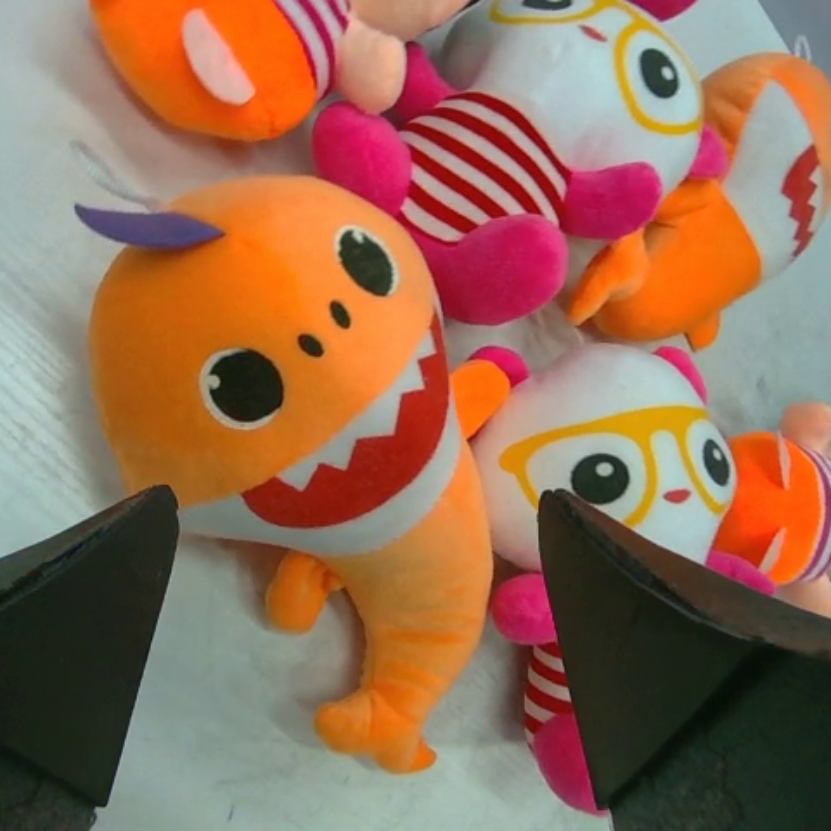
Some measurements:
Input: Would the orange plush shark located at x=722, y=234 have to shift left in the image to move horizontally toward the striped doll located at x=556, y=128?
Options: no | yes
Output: yes
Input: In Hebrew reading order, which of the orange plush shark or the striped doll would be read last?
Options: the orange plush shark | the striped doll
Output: the striped doll
